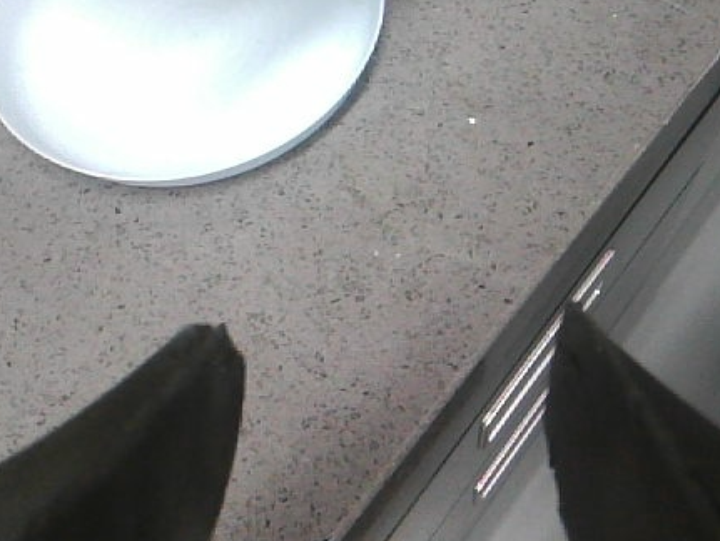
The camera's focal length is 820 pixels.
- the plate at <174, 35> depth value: 38.3 centimeters
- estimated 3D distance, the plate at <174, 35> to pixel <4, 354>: 16.0 centimeters
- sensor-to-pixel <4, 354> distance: 32.9 centimeters
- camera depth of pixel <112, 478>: 8.3 centimeters
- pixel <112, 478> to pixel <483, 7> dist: 33.6 centimeters
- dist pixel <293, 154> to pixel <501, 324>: 11.6 centimeters
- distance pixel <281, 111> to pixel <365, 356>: 11.8 centimeters
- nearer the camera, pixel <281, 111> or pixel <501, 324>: pixel <501, 324>
